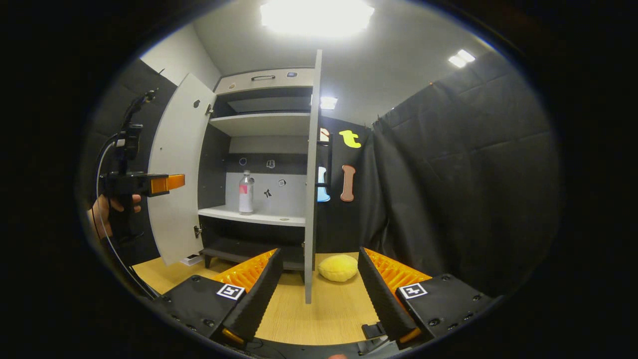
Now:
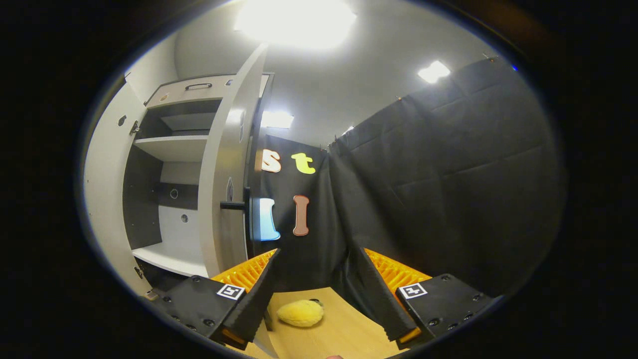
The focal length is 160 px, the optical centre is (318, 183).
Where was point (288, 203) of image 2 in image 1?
[338, 171]
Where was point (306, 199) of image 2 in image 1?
[353, 169]
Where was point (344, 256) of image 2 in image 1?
[384, 223]
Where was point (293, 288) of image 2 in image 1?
[334, 249]
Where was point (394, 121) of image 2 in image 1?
[427, 103]
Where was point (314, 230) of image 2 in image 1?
[359, 197]
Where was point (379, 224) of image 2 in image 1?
[415, 193]
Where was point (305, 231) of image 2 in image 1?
[351, 198]
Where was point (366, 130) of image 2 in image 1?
[404, 110]
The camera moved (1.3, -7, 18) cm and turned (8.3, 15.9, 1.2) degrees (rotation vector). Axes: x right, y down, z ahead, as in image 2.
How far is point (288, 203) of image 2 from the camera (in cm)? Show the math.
Same point in image 1: (338, 171)
Lens distortion: small
Without the rotation = (338, 171) rotated by (-8.3, -15.9, -1.2) degrees = (293, 194)
Disparity in y = 194 - 203 = -9 px, too small to triangulate
Depth ≈ 105.3 cm
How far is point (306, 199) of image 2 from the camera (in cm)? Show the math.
Same point in image 1: (353, 169)
Lens distortion: small
Without the rotation = (353, 169) rotated by (-8.3, -15.9, -1.2) degrees = (308, 192)
Disparity in y = 192 - 199 = -7 px, too small to triangulate
Depth ≈ 112.1 cm
